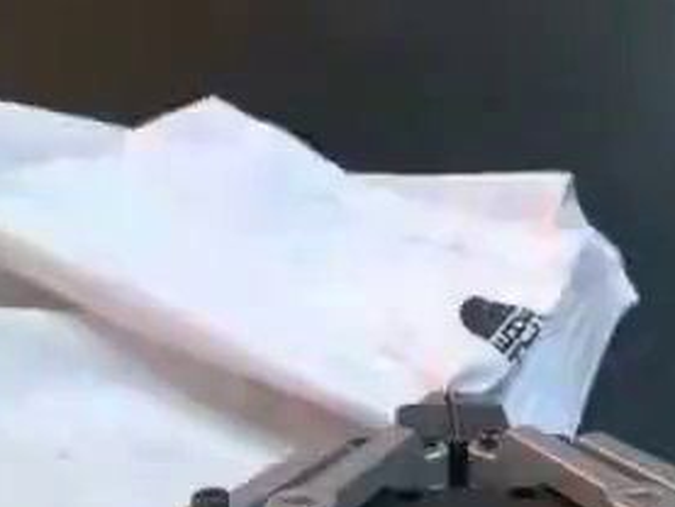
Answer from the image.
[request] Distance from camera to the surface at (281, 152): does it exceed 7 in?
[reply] yes
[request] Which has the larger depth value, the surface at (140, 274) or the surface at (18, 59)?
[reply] the surface at (18, 59)
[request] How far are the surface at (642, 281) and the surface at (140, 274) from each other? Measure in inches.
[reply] 7.4 in
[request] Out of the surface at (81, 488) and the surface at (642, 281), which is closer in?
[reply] the surface at (81, 488)
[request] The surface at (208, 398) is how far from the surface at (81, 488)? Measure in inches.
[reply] 1.8 in
